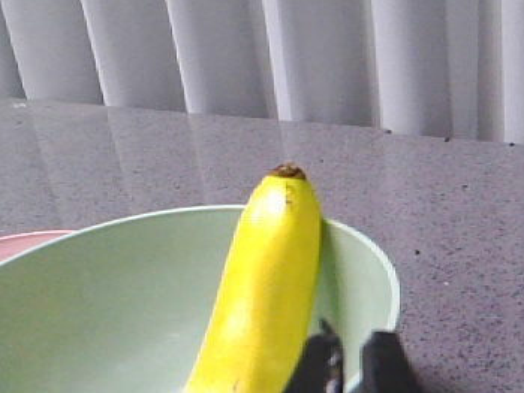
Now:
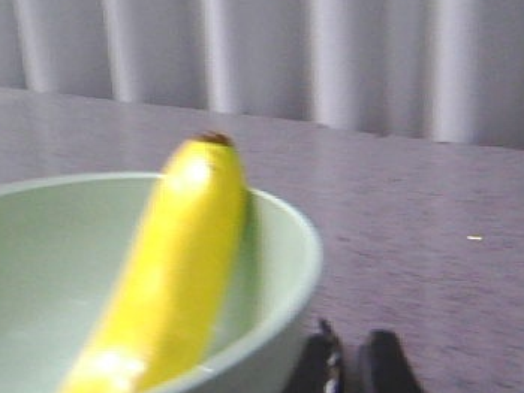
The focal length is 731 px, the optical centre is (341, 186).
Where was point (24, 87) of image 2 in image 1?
[98, 102]
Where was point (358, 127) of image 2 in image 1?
[422, 130]
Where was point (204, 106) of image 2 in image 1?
[269, 115]
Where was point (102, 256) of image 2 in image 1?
[189, 286]
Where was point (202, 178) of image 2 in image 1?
[280, 213]
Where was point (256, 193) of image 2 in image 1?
[332, 223]
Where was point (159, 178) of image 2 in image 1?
[238, 209]
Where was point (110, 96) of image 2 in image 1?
[179, 108]
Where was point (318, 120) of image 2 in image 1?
[381, 124]
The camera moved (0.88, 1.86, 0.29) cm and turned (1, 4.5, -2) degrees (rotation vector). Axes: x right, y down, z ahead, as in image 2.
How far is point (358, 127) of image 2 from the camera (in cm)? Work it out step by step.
In image 1: (422, 130)
Lens distortion: small
With the camera's turn undone = (422, 130) rotated by (-1, -4.5, 2) degrees = (366, 145)
Disparity in y = 145 − 127 = 18 px
Pixels from centre = 145 − 186 = -41 px
Depth = (focal length × move down − pixels from centre × move ahead) / disparity = (731 × 1.86 − (-41) × 0.29) / 18 = (1359.66 − (-11.89)) / 18 = 1371.55 / 18 = 76.2 cm
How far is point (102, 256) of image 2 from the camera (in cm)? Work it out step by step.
In image 1: (189, 286)
Lens distortion: small
With the camera's turn undone = (189, 286) rotated by (-1, -4.5, 2) degrees = (124, 295)
Disparity in y = 295 − 256 = 39 px
Pixels from centre = 295 − 186 = 109 px
Depth = (focal length × move down − pixels from centre × move ahead) / disparity = (731 × 1.86 − 109 × 0.29) / 39 = (1359.66 − 31.61) / 39 = 1328.05 / 39 = 34.1 cm
